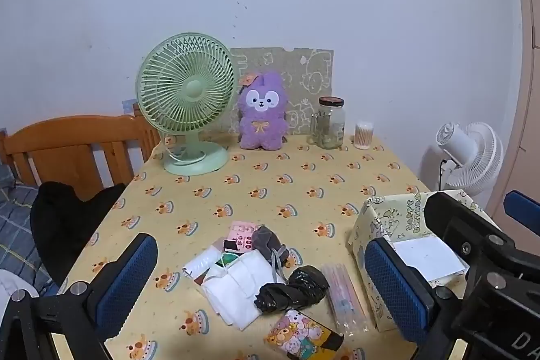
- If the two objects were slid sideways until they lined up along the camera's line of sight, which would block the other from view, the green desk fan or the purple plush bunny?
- the green desk fan
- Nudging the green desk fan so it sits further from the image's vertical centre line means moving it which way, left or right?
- left
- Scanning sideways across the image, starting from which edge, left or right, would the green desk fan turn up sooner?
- left
